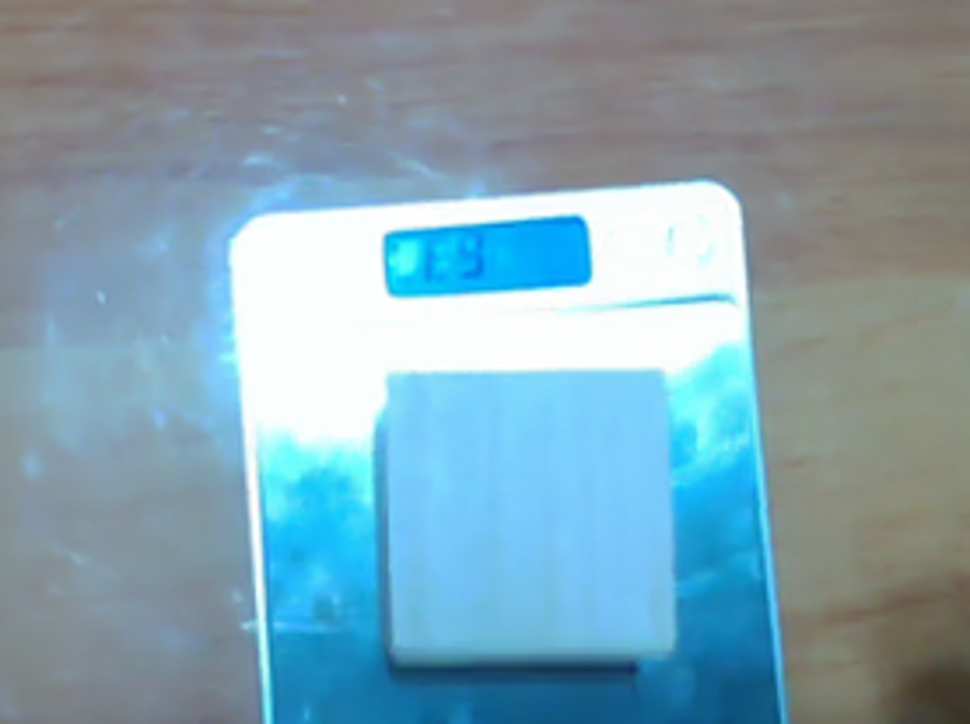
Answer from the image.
When grasped by the same hand, would the cube at 527,512 stick out further from the fingers than the scale at 302,568?
A. no B. yes
A
Right or left: which direction should I push the scale at 302,568 to close its gap with the photo's centre line?
A. left B. right
B
If an opening were sized for the cube at 527,512 but the scale at 302,568 needed to pass through, would it be too wide or too narrow?
A. too wide B. too narrow
B
